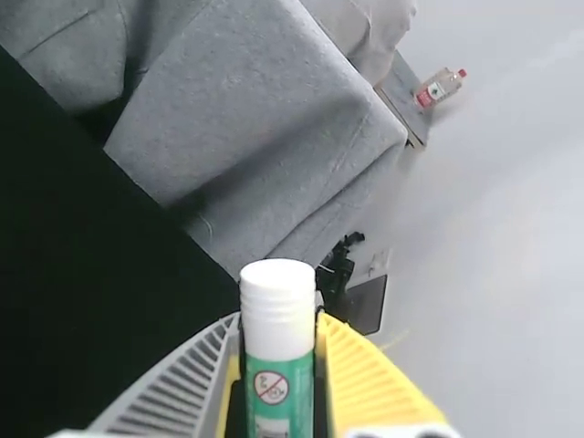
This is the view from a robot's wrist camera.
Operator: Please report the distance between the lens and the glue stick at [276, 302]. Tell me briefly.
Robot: 11 cm.
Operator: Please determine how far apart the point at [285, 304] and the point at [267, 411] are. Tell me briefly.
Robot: About 3 cm apart.
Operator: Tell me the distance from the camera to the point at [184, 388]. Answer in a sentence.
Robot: Its depth is about 9 cm.
